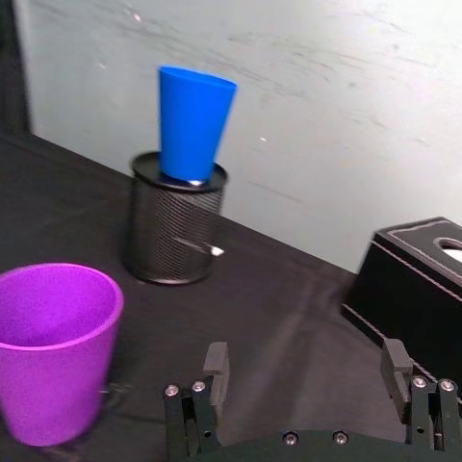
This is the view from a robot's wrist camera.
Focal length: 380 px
The length of the blue cup near <193, 119> is about 10.2 centimeters.
For the blue cup near <193, 119>, the width is 5.0 centimeters.
As far as I can tell, the purple cup near <48, 347> is 15.5 centimeters from the camera.
The scene depth at the blue cup near <193, 119> is 28.6 centimeters.
